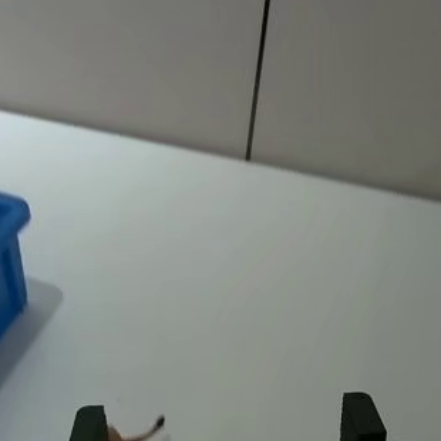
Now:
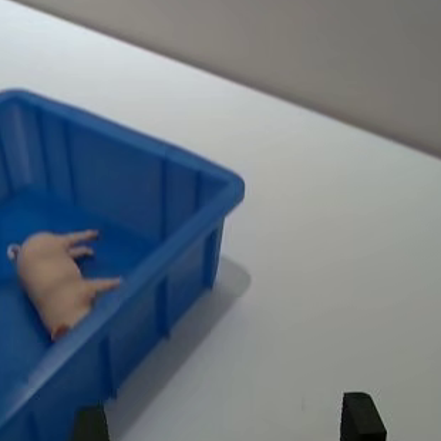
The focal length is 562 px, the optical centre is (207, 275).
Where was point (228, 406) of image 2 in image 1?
[49, 413]
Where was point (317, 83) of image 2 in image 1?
[108, 107]
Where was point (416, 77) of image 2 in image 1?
[190, 90]
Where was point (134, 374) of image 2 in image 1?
out of view
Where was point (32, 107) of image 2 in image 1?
out of view
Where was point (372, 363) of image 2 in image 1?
[181, 345]
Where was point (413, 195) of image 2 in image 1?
[206, 193]
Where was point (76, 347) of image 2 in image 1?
out of view
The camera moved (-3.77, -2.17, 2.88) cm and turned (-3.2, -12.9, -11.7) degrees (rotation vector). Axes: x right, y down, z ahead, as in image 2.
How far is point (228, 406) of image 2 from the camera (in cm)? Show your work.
Same point in image 1: (49, 413)
Lens distortion: small
Without the rotation = (49, 413) rotated by (3.2, 12.9, 11.7) degrees = (160, 355)
Disparity in x = 160 − 228 = -68 px
Pixels from centre = 160 − 207 = -47 px
Depth = (focal length × move right − pixels from centre × move ahead) ÷ disparity = (562 × (-3.77) − (-47) × 2.88) ÷ (-68) = (-2118.74 − (-135.36)) ÷ (-68) = -1983.38 ÷ (-68) = 29.2 cm
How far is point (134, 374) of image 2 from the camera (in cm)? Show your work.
Same point in image 1: out of view, so can't triangulate
Depth by eye ≈ 29.5 cm
